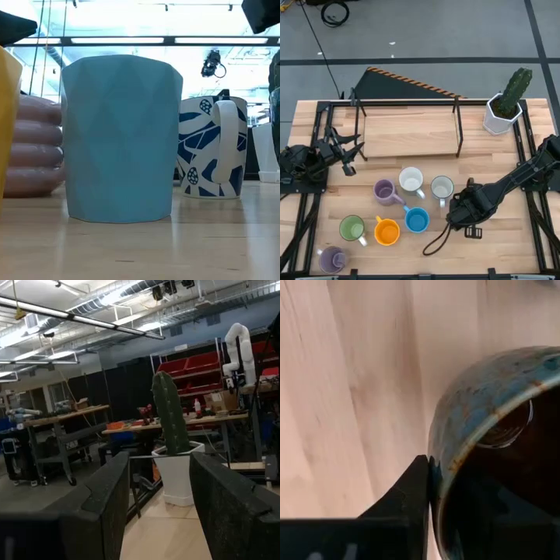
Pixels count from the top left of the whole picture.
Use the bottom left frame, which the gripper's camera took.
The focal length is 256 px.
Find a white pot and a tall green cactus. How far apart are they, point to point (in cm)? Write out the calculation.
White pot: at (178, 483), depth ≈ 65.3 cm
Tall green cactus: at (168, 412), depth ≈ 66.7 cm
Offset in the image plane ≈ 18.3 cm
Depth offset = 66.7 - 65.3 = 1.4 cm
Total distance = √(offset in the image plane² + depth offset²) = √(18.3² + 1.4²) = 18.4 cm
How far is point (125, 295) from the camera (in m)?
3.836
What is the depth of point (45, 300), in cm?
385.1
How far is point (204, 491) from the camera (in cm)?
8.9
